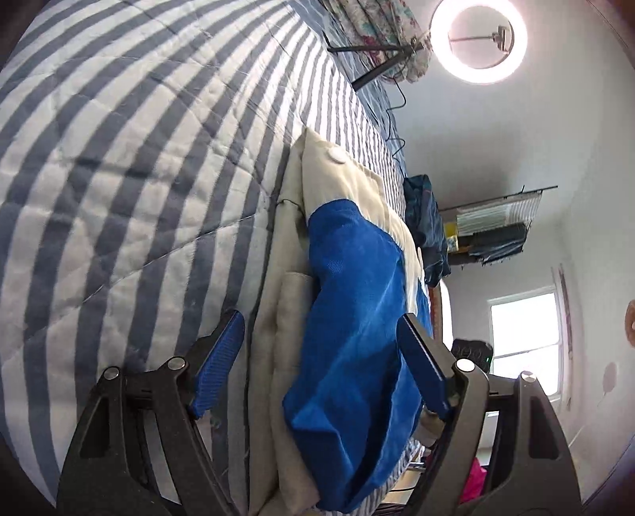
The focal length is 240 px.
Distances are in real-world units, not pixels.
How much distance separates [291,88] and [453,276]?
3.519 meters

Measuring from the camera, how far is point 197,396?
62mm

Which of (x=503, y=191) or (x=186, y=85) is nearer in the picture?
(x=186, y=85)

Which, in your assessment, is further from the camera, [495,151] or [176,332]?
[495,151]

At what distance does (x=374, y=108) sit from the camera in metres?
0.692

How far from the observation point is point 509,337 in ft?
8.640

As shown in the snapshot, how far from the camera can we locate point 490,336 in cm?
264.4

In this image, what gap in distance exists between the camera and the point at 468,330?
280.7 centimetres

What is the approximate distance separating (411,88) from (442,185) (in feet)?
3.698

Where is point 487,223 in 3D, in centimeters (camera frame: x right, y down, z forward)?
(170.8, -28.0, 201.4)

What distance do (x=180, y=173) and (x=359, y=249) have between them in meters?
0.099

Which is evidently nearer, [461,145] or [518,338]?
[461,145]

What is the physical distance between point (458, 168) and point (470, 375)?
233.0 centimetres

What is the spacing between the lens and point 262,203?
0.479 feet

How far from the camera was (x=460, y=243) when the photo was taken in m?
2.447

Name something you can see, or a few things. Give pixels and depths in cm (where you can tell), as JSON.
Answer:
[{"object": "tripod", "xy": [381, 70], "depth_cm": 40.0}, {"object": "lit ring light", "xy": [478, 40]}, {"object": "round cream snap button", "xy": [339, 157], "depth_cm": 16.4}, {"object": "window", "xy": [523, 337]}]

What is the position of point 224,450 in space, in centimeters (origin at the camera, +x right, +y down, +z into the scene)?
(-4.6, 9.9, 8.4)

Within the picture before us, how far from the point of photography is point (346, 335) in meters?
0.105
